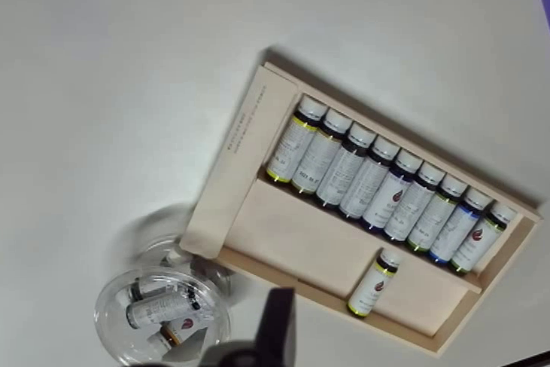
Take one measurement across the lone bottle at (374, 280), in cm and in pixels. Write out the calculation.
Actual size ≈ 7.6 cm
Edges: (352, 315), (393, 253)
Size in the image = √((393 - 352)² + (315 - 253)²) = 74 px
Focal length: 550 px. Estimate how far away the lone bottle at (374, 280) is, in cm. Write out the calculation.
Distance from the camera = focal length × actual size / size in the image = 550 × 7.6 / 74 = 56.5 cm
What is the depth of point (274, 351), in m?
0.125
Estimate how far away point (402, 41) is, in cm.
45.4
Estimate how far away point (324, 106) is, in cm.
45.5
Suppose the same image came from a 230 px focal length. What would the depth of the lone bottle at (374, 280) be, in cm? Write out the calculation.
Distance from the camera = focal length × actual size / size in the image = 230 × 7.6 / 74 = 23.6 cm
